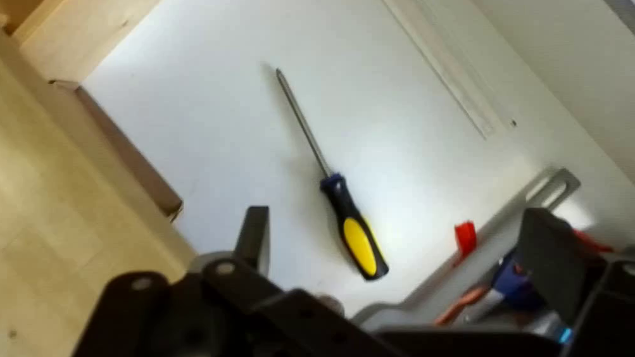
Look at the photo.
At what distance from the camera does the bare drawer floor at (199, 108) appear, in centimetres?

Its depth is about 40.5 cm.

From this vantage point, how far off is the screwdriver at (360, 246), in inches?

It's 15.4 in away.

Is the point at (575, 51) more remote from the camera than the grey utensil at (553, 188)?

nope

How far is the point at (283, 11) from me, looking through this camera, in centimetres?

Looks like 38.9 cm.

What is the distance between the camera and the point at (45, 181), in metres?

The depth is 0.222 m.

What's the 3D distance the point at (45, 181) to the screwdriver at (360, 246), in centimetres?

I get 24.5 cm.

